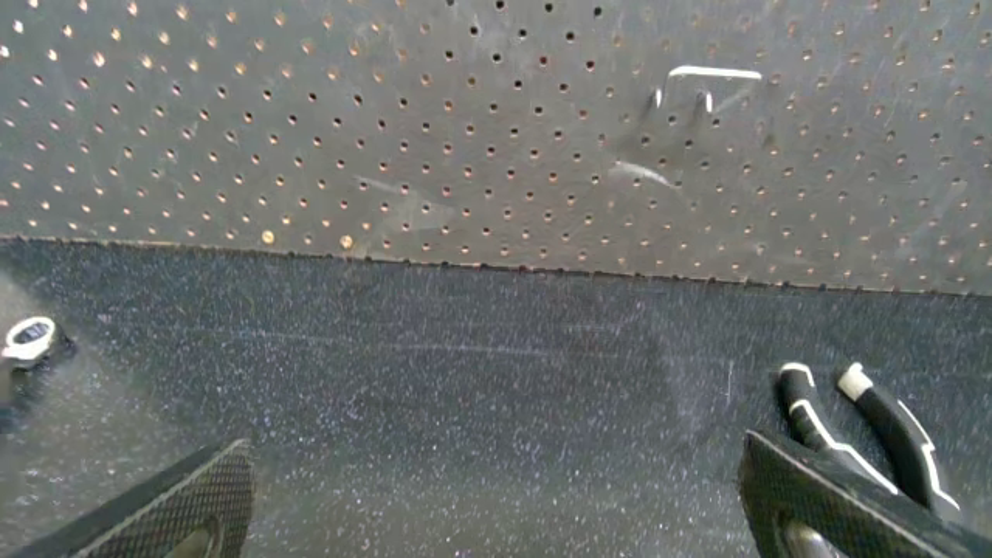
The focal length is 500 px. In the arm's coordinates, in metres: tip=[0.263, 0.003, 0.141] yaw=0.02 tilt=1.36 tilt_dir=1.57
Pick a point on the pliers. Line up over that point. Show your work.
Pliers: at (907, 442)
Where the gripper would land: below the picture
Offset right in the picture: about 0.203 m
Offset up in the picture: about 0.096 m
Picture right, in the arm's axes = (cos(yaw), sin(yaw)) = (cos(0.02), sin(0.02)) = (1.000, 0.020)
Picture up, in the arm's axes = (-sin(yaw), cos(yaw)) = (-0.020, 1.000)
Move = offset right * picture right + offset up * picture up = 0.203 * (1.000, 0.020) + 0.096 * (-0.020, 1.000) = (0.201, 0.100) m
New position = tip + move = (0.263, 0.003) + (0.201, 0.100) = (0.464, 0.103) m
Distance to move = sqrt(0.201^2 + 0.100^2) = 0.225 m
Lined up before moving (within 0.02 m)? 0.225 >= 0.02, so no
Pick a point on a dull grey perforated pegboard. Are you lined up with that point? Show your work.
Dull grey perforated pegboard: at (422, 130)
Where the gripper would land: below the picture
Offset right in the picture: about -0.049 m
Offset up in the picture: about 0.230 m
Picture right, in the arm's axes = (cos(yaw), sin(yaw)) = (cos(0.02), sin(0.02)) = (1.000, 0.020)
Picture up, in the arm's axes = (-sin(yaw), cos(yaw)) = (-0.020, 1.000)
Move = offset right * picture right + offset up * picture up = -0.049 * (1.000, 0.020) + 0.230 * (-0.020, 1.000) = (-0.054, 0.229) m
New position = tip + move = (0.263, 0.003) + (-0.054, 0.229) = (0.209, 0.232) m
Distance to move = sqrt((-0.054)^2 + 0.229^2) = 0.235 m
Lined up (within 0.02 m)? 0.235 >= 0.02, so no
